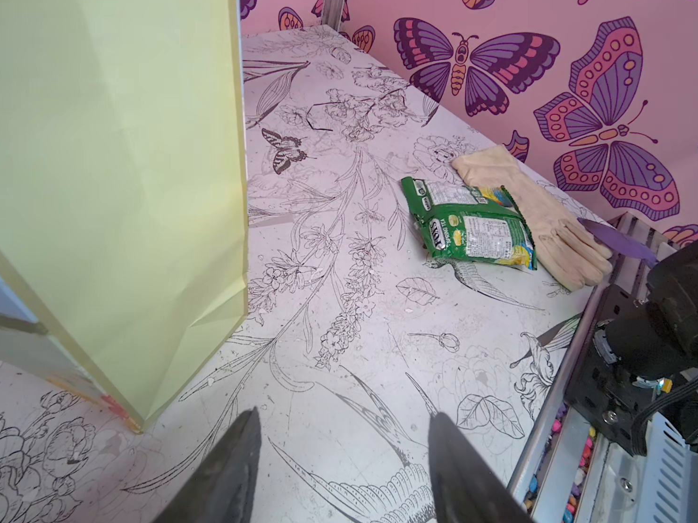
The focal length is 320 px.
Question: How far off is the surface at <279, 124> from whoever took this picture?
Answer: 47.0 cm

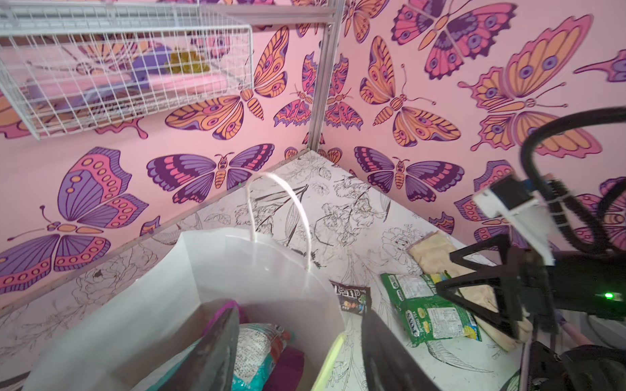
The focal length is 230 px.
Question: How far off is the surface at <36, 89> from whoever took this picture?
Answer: 21.6 cm

